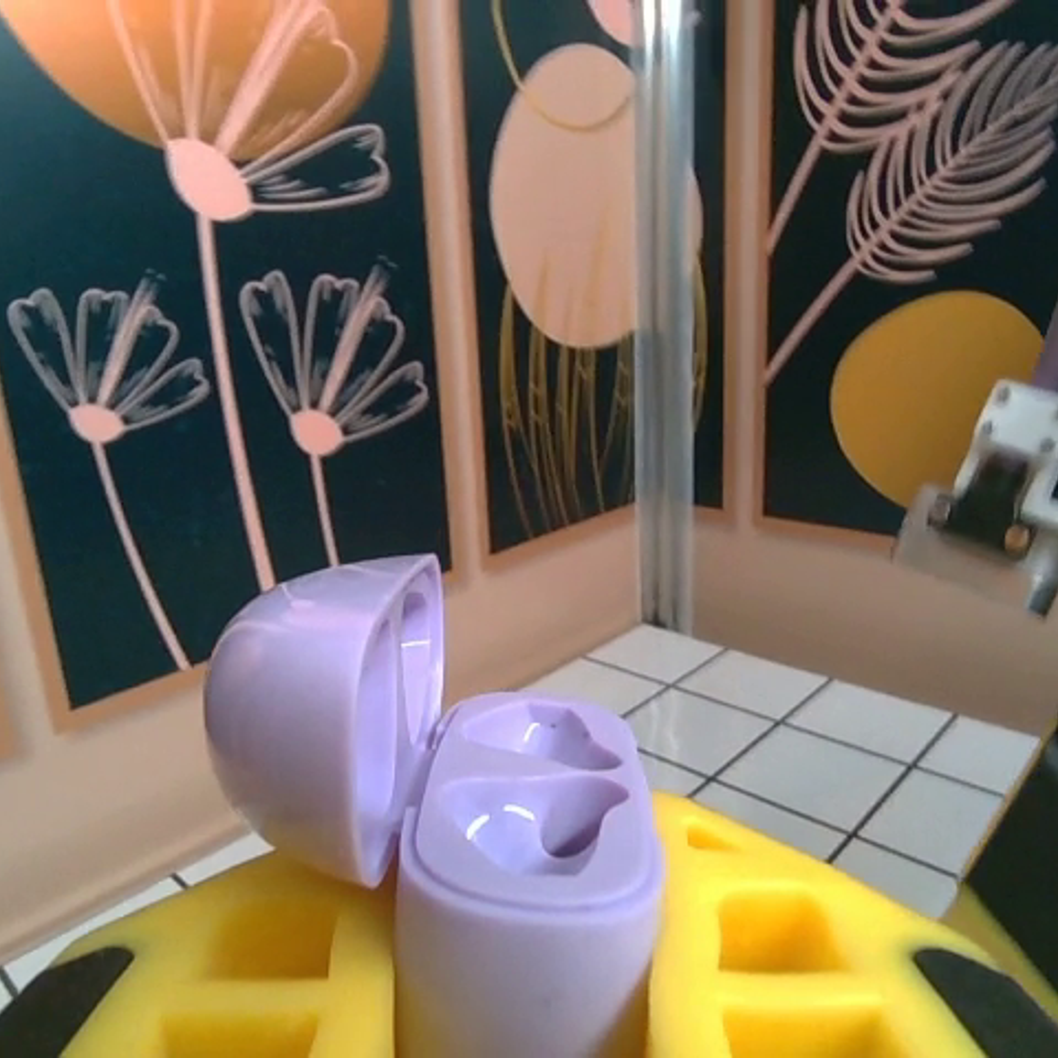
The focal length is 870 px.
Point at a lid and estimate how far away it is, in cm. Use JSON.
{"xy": [325, 717], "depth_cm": 6.3}
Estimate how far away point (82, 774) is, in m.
0.52
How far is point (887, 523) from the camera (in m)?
0.75
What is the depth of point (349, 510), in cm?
63.6
